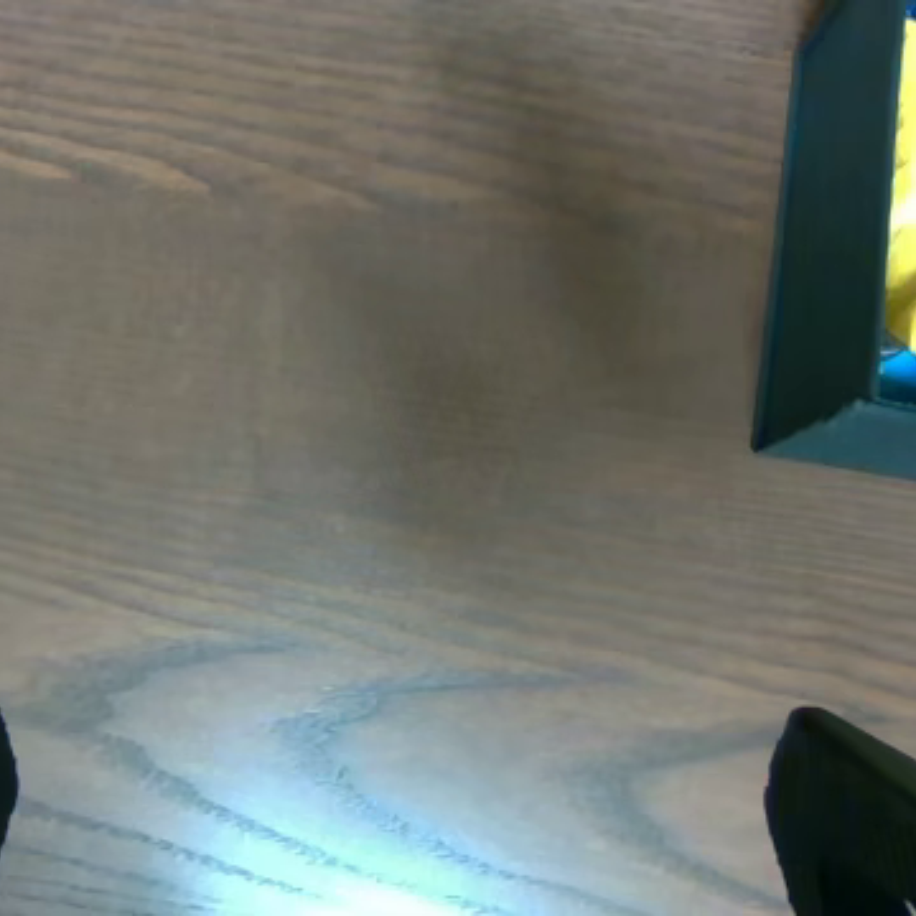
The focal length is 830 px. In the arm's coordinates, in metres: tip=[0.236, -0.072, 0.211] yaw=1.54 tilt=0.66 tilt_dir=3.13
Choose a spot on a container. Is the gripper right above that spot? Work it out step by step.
Container: pixel (812, 255)
Spot straight below the gripper: (387, 669)
Error right in the image ≈ 0.152 m
Error up in the image ≈ 0.149 m
Image right, in the arm's axes = (cos(yaw), sin(yaw)) = (cos(1.54), sin(1.54)) = (0.031, 1.000)
Image up, in the arm's axes = (-sin(yaw), cos(yaw)) = (-1.000, 0.031)
Move = error right × image right + error up × image up = 0.152 × (0.031, 1.000) + 0.149 × (-1.000, 0.031) = (-0.144, 0.157) m
New position = tip + move = (0.236, -0.072) + (-0.144, 0.157) = (0.092, 0.085) m
Length of the move = √((-0.144)² + 0.157²) = 0.213 m
Lined up (within 0.02 m)? 0.213 ≥ 0.02, so no
